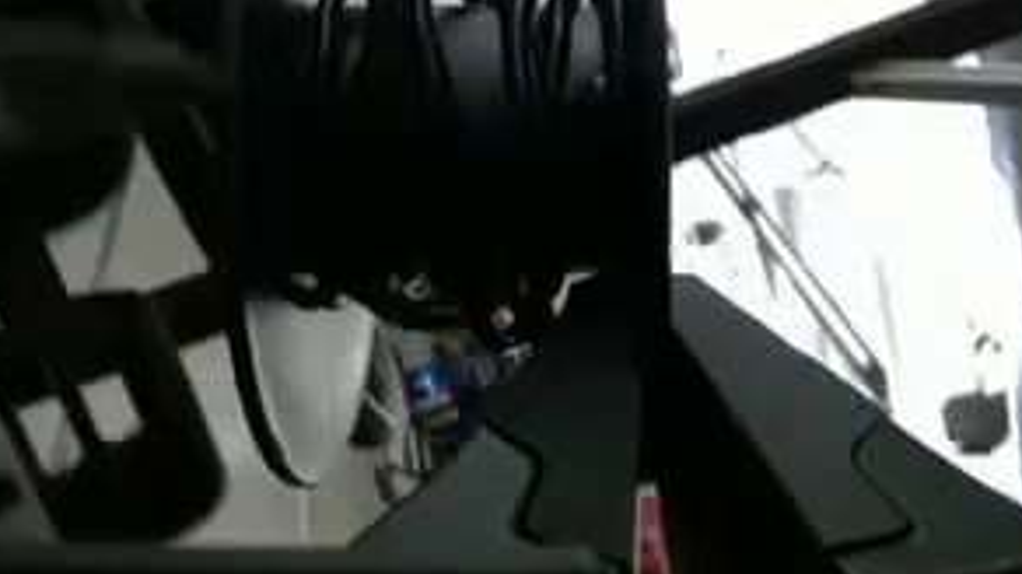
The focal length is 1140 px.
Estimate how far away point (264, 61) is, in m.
0.116
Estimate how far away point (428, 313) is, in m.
0.121
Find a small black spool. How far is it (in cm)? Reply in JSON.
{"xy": [463, 187], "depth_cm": 11.7}
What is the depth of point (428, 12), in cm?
12.2
